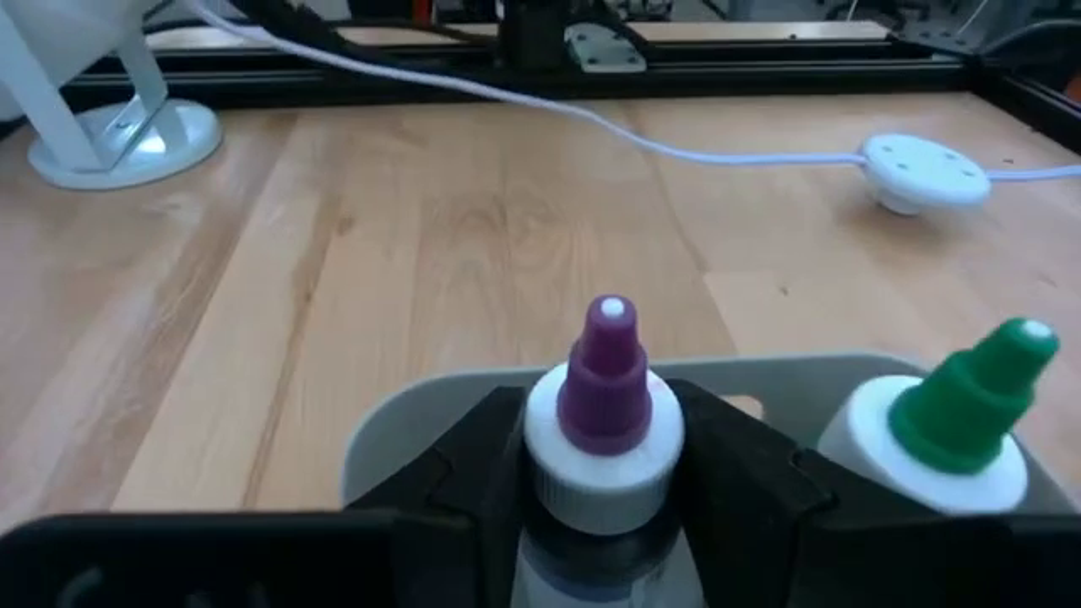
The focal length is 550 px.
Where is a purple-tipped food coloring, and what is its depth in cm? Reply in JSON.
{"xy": [603, 411], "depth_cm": 7.8}
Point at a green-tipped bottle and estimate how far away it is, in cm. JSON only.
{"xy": [966, 424], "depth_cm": 8.0}
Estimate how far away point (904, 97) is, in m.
0.43
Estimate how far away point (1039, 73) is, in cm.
43.7
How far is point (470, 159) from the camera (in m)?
0.35
